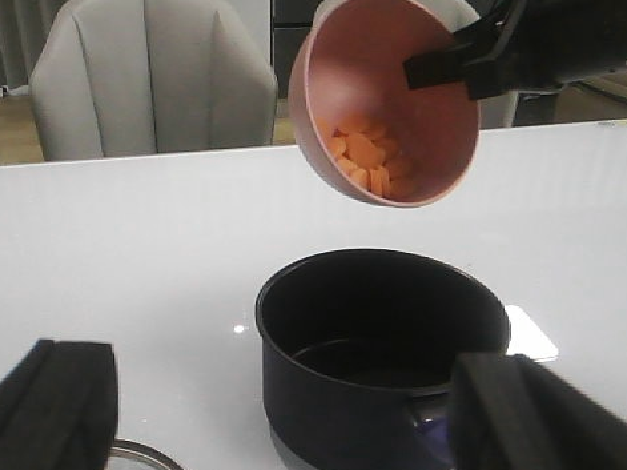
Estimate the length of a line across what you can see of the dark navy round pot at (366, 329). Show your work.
True size ≈ 17.7 cm
Edges: (314, 466), (414, 254)
Apparent size = √((414 − 314)² + (466 − 254)²) = 234 px
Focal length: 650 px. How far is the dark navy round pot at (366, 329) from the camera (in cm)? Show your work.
Depth = focal length × true size ÷ apparent size = 650 × 17.7 ÷ 234 = 49.2 cm
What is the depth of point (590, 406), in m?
0.086
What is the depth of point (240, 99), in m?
1.357
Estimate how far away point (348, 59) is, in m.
0.435
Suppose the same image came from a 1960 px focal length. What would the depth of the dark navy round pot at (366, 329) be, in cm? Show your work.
Depth = focal length × true size ÷ apparent size = 1960 × 17.7 ÷ 234 = 148.3 cm
